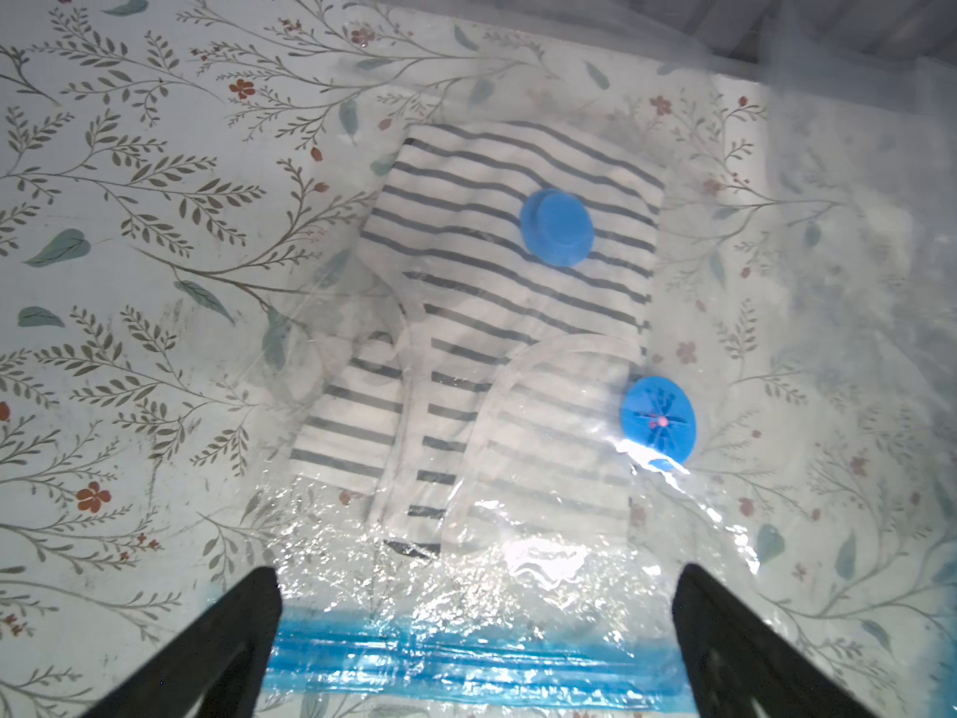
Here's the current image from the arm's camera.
Query: How wide does the blue cap at column 556, row 225 measure in centimetres? Just the number.
Result: 4.8
Query: Estimate the distance from the camera to the blue cap at column 556, row 225. Use centimetres. Just the number.
Result: 27.5
